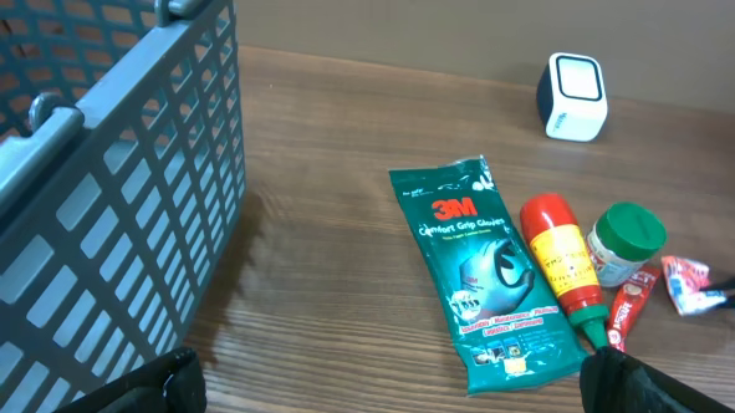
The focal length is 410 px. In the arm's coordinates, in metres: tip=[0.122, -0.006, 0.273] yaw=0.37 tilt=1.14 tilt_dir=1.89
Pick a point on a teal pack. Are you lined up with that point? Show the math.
Teal pack: at (515, 341)
Where the gripper would land if lowered vertically: below the picture
Gap right in the picture: about 0.148 m
Gap up in the picture: about 0.126 m
Picture right, in the arm's axes = (cos(yaw), sin(yaw)) = (cos(0.37), sin(0.37)) = (0.932, 0.362)
Picture up, in the arm's axes = (-sin(yaw), cos(yaw)) = (-0.362, 0.932)
Move = gap right * picture right + gap up * picture up = 0.148 * (0.932, 0.362) + 0.126 * (-0.362, 0.932) = (0.092, 0.171) m
Target = tip + move = (0.122, -0.006) + (0.092, 0.171) = (0.214, 0.165) m
Length of the move = sqrt(0.092^2 + 0.171^2) = 0.194 m
Lined up (within 0.02 m)? 0.194 >= 0.02, so no
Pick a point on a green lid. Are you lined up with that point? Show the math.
Green lid: at (631, 230)
Where the gripper would land if lowered vertically: below the picture
Gap right in the picture: about 0.272 m
Gap up in the picture: about 0.231 m
Picture right, in the arm's axes = (cos(yaw), sin(yaw)) = (cos(0.37), sin(0.37)) = (0.932, 0.362)
Picture up, in the arm's axes = (-sin(yaw), cos(yaw)) = (-0.362, 0.932)
Move = gap right * picture right + gap up * picture up = 0.272 * (0.932, 0.362) + 0.231 * (-0.362, 0.932) = (0.170, 0.314) m
Target = tip + move = (0.122, -0.006) + (0.170, 0.314) = (0.292, 0.308) m
Length of the move = sqrt(0.170^2 + 0.314^2) = 0.357 m
Lined up (within 0.02 m)? 0.357 >= 0.02, so no
